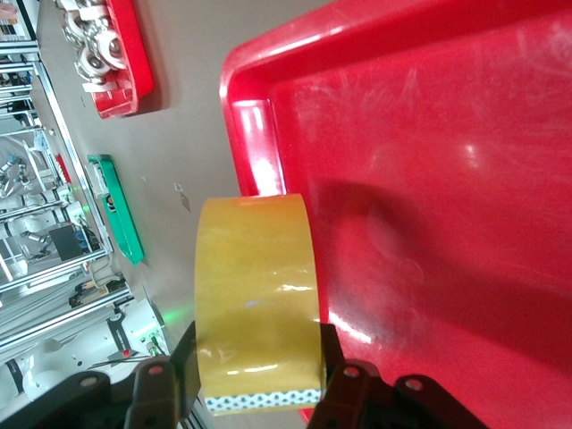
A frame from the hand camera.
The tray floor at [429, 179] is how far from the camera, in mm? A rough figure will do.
167
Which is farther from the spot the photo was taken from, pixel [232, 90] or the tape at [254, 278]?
pixel [232, 90]
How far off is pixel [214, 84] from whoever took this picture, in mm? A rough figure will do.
309
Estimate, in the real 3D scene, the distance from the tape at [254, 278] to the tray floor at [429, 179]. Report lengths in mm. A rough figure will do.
97
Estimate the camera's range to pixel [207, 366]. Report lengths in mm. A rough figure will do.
130
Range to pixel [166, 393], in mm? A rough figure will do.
103
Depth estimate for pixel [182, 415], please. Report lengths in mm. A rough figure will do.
123
